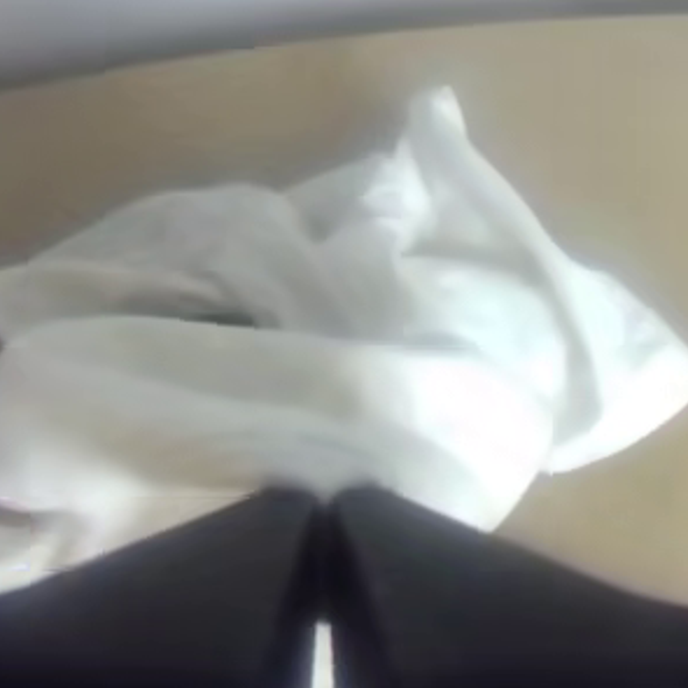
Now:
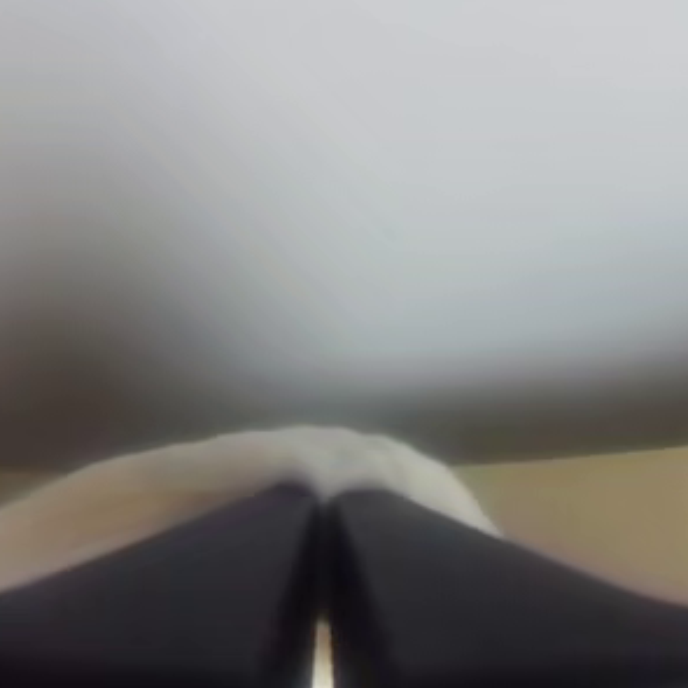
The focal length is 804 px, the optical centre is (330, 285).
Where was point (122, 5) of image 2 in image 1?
out of view
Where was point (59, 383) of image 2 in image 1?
[119, 7]
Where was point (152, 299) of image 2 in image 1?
out of view
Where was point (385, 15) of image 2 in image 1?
out of view
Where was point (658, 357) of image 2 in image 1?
out of view
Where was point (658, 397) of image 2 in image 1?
[682, 7]
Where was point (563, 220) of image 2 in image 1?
out of view
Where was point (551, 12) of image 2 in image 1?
out of view
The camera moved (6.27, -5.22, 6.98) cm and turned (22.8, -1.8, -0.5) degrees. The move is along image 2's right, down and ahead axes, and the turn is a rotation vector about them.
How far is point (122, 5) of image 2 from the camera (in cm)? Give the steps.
Same point in image 1: out of view, so can't triangulate
Depth ≈ 39.4 cm
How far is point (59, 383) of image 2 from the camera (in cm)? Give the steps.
Same point in image 1: (119, 7)
Lens distortion: too large to triangulate
Depth ≈ 63.9 cm
